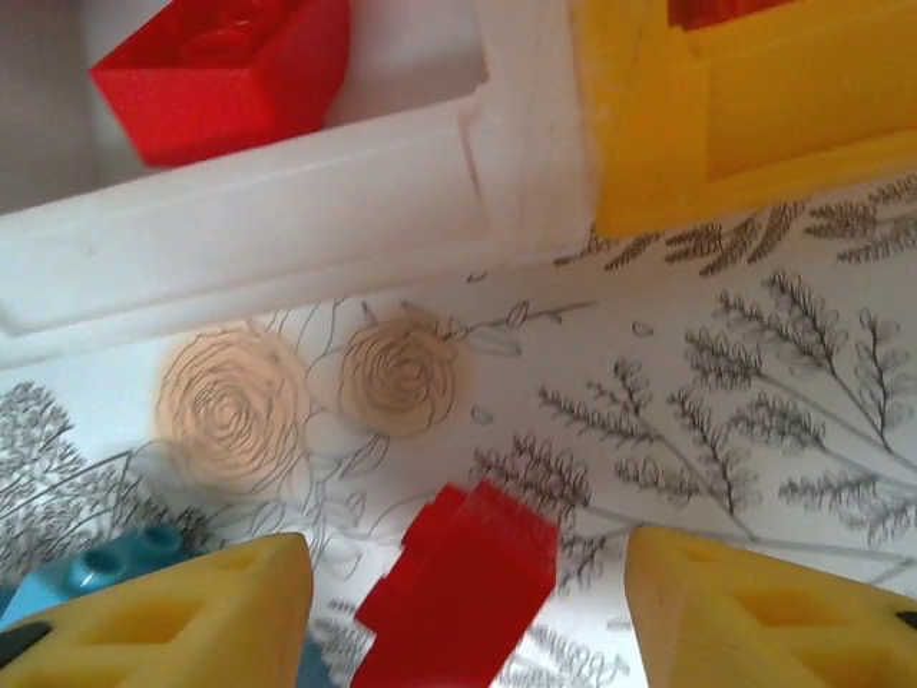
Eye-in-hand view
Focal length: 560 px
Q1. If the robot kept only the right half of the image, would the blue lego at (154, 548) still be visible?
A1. no

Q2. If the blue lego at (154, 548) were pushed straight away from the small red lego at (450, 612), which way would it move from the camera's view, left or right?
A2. left

